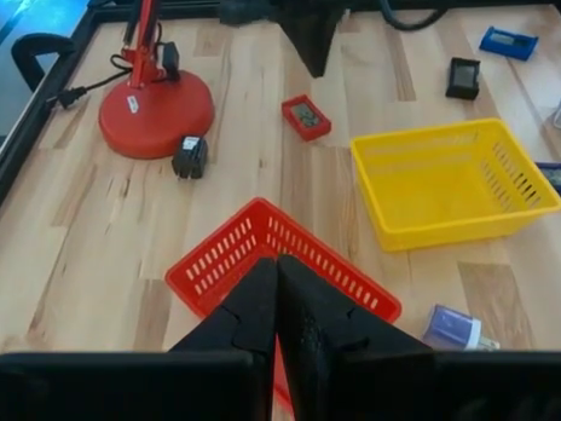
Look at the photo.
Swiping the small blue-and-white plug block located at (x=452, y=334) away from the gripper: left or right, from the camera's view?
right
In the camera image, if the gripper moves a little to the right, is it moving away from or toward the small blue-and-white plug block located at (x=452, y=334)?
toward
